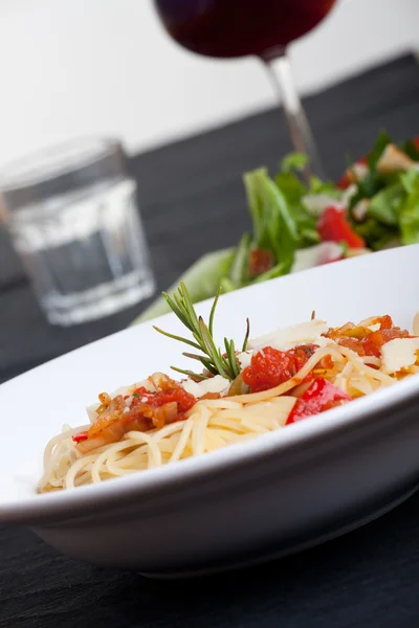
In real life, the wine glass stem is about 0.102 metres long.
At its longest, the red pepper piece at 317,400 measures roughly 0.027 metres.
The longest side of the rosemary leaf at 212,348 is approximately 0.028 metres.
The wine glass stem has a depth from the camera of 1.301 metres.
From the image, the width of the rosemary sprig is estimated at 0.041 metres.
